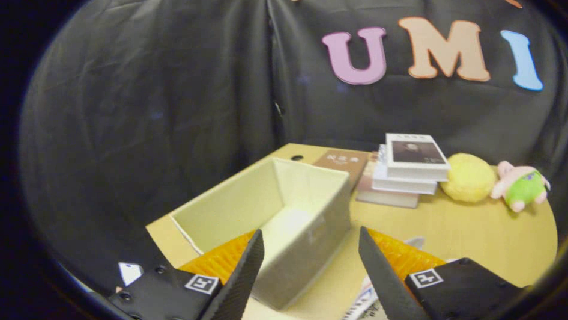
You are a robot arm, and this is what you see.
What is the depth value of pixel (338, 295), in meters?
Looks like 0.243 meters.

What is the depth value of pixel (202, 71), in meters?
Looks like 0.793 meters.

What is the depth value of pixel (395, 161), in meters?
Looks like 0.434 meters.

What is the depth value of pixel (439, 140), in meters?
Looks like 0.666 meters.

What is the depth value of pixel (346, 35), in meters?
Looks like 0.754 meters.

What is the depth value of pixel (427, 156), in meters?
Looks like 0.426 meters.

